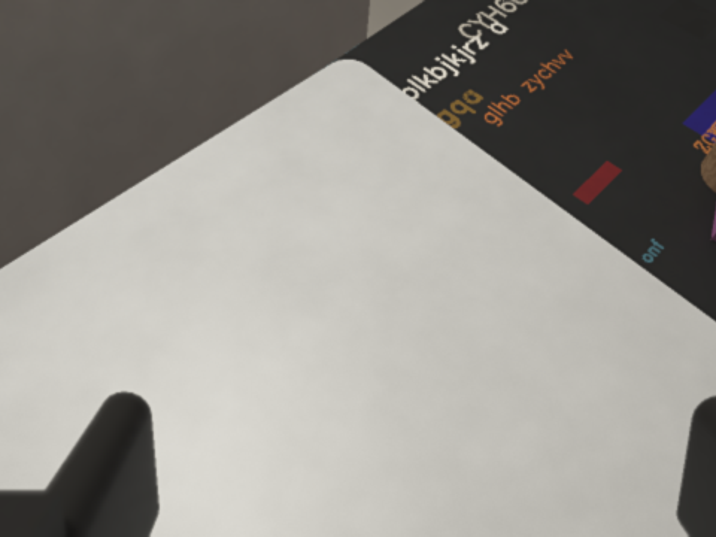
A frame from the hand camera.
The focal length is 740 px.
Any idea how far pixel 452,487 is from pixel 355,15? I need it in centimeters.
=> It's about 68.7 cm.
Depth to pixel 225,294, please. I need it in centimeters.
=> Pixel 225,294 sits about 40.2 cm away.
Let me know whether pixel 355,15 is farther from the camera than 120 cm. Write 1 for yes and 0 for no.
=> 0
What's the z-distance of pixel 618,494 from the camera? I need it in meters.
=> Somewhere near 0.355 m.
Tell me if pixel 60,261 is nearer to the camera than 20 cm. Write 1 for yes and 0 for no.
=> 0
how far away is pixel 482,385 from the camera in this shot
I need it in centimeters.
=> Roughly 38.2 cm.
